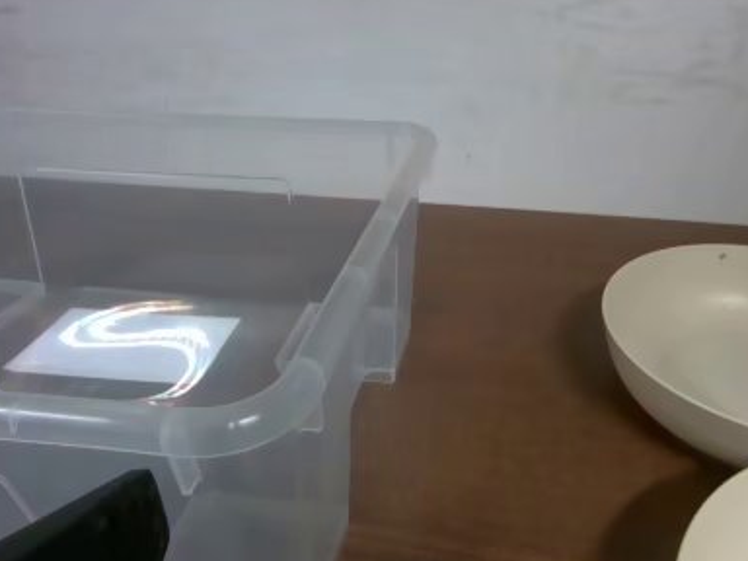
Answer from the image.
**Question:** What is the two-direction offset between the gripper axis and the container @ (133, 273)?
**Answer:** left by 0.25m, then down by 0.12m

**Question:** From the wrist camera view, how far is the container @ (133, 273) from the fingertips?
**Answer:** 0.44m

